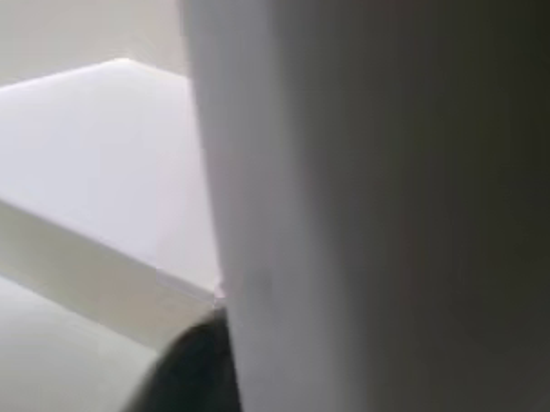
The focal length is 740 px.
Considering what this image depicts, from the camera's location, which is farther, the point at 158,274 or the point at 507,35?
the point at 158,274

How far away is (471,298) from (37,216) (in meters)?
0.14

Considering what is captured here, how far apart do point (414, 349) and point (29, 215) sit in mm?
138

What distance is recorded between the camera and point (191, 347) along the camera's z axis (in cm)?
7.4

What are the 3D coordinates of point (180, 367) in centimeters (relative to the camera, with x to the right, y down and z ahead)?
(-0.8, 1.5, 6.9)

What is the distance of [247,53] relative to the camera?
4.8cm

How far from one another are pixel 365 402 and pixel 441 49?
0.092 ft

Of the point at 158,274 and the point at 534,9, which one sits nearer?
the point at 534,9

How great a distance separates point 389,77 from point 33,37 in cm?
25.5

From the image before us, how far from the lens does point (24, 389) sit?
16.5 cm

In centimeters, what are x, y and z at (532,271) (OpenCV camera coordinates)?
(1.7, 0.4, 4.7)

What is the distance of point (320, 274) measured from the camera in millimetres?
52

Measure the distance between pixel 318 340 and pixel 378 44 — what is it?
0.079 ft

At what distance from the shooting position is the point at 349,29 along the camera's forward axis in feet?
0.14

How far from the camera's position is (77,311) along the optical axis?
18.2 centimetres

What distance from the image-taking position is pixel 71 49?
277 mm

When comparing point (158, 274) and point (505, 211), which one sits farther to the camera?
point (158, 274)

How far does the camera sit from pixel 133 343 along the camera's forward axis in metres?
0.17

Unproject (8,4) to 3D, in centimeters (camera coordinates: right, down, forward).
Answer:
(-9.2, -7.1, 27.9)

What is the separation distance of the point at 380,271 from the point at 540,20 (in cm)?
1.9

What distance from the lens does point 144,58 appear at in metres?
0.28
